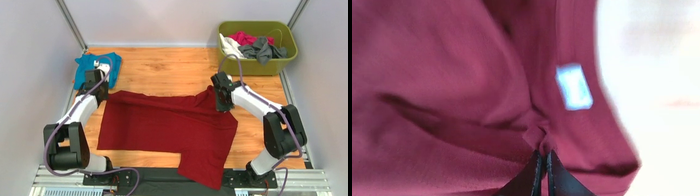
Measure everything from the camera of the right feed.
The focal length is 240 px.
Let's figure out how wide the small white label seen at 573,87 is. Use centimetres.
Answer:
1.8 cm
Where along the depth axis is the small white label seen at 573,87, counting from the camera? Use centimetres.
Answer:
16.5 cm
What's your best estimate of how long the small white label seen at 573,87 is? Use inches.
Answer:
1.3 in
